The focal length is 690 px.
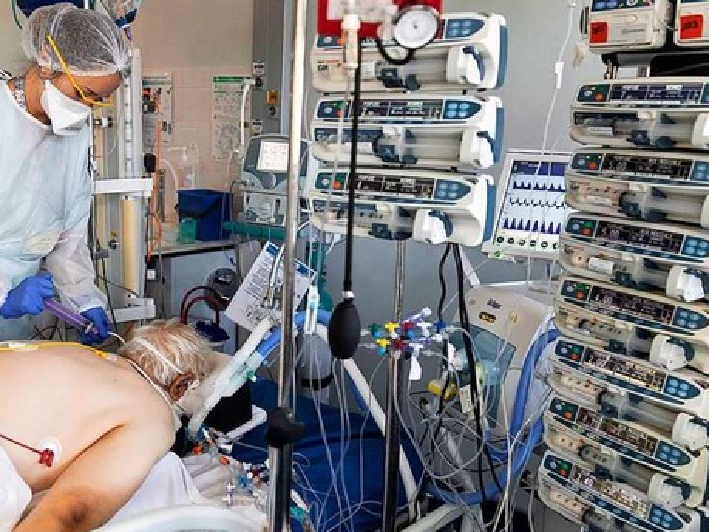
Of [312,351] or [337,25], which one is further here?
[312,351]

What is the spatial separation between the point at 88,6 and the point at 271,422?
1.95m

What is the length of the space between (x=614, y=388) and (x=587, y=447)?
16cm

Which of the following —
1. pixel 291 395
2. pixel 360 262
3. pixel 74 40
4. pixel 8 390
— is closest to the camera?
pixel 291 395

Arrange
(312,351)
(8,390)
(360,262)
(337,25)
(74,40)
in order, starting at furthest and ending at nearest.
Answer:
1. (360,262)
2. (312,351)
3. (74,40)
4. (8,390)
5. (337,25)

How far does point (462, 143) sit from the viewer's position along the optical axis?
1.29m

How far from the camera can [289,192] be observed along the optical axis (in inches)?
42.3

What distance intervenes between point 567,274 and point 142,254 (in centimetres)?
176

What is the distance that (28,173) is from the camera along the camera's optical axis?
2197mm

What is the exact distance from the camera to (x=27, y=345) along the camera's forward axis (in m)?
1.74

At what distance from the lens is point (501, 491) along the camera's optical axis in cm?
182

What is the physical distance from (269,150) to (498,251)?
0.87m

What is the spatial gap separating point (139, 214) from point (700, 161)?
1995 millimetres

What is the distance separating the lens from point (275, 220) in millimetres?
2601

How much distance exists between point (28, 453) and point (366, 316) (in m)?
1.90

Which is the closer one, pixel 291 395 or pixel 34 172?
pixel 291 395

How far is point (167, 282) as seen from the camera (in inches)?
136

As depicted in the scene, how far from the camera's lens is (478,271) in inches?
108

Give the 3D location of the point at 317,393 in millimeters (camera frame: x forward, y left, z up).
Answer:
(2453, 131, -450)

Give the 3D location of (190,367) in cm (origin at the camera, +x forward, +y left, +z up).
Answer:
(192, 45, -28)

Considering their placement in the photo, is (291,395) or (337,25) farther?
(291,395)

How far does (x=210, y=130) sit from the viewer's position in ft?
13.2

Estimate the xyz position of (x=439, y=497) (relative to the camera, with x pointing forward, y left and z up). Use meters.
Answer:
(1.87, -0.23, -0.62)
